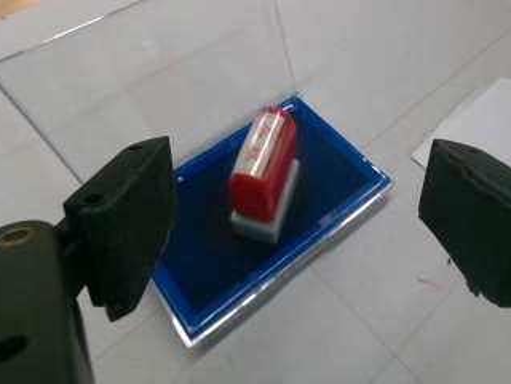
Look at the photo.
> What is the maximum extent of the stamp at (262,172)? Give it in inches. Leave out the unit.
2.5
> For my depth test, please say which of the lid at (154,76) and the stamp at (262,172) is the farther object.
lid
